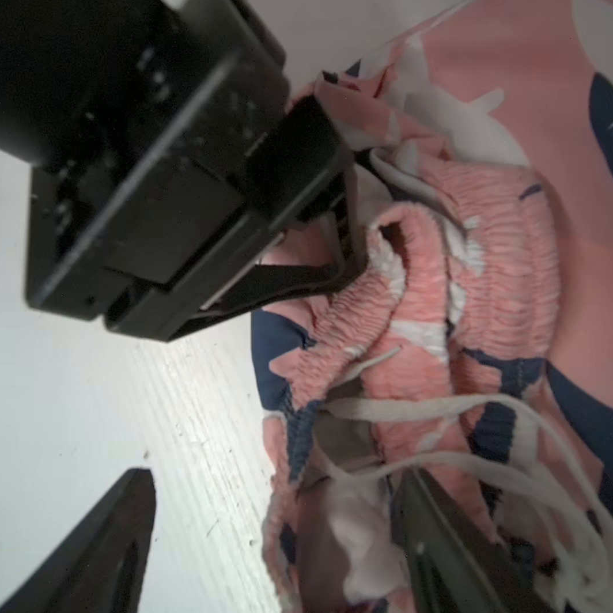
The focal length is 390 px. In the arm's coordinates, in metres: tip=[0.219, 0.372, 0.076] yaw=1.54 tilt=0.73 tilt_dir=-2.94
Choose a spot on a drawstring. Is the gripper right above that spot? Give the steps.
Drawstring: pixel (427, 404)
Spot straight below the gripper: (289, 469)
Offset right in the picture ≈ 0.042 m
Offset up in the picture ≈ 0.016 m
Picture right, in the arm's axes = (cos(yaw), sin(yaw)) = (cos(1.54), sin(1.54)) = (0.031, 1.000)
Picture up, in the arm's axes = (-sin(yaw), cos(yaw)) = (-1.000, 0.031)
Move = offset right * picture right + offset up * picture up = 0.042 * (0.031, 1.000) + 0.016 * (-1.000, 0.031) = (-0.015, 0.042) m
Goal = tip + move = (0.219, 0.372) + (-0.015, 0.042) = (0.204, 0.414) m
Distance to move = sqrt((-0.015)^2 + 0.042^2) = 0.045 m
Lined up (within 0.02 m)? 0.045 >= 0.02, so no
